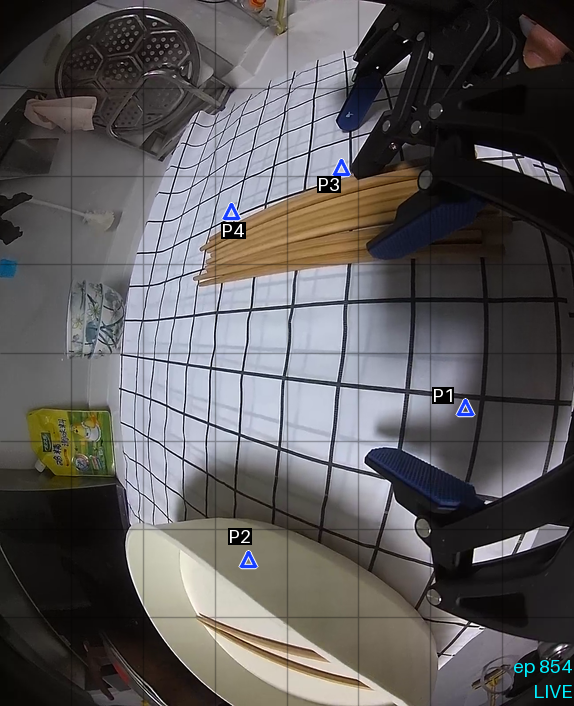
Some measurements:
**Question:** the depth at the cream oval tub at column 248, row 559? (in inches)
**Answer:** 3.9 inches

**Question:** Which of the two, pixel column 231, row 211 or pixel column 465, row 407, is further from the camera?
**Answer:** pixel column 231, row 211

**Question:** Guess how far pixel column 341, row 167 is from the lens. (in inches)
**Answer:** 6.4 inches

